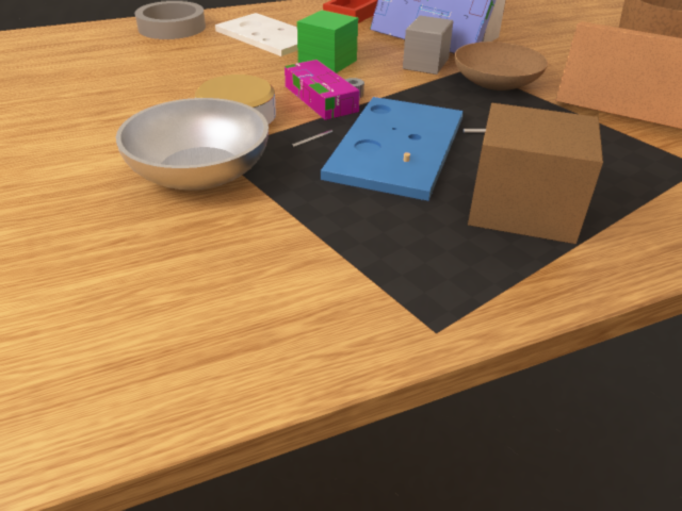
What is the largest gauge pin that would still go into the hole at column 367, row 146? 2.7 cm
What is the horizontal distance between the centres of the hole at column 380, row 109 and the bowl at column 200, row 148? 21.6 cm
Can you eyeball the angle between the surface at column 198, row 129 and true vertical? 45°
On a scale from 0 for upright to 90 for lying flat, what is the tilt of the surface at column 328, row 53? 0°
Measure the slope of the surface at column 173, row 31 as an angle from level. 90°
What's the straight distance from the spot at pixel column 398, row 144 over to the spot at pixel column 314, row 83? 13.9 cm
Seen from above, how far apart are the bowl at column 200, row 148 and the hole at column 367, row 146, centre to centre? 16.6 cm
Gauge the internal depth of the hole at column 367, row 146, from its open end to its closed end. 0.4 cm
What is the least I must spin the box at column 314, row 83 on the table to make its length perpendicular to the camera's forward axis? 60°
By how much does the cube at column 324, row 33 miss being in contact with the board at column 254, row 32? 2.7 cm
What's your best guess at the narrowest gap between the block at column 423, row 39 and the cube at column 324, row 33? 6.5 cm
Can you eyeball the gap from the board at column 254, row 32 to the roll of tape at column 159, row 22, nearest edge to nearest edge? 1.8 cm
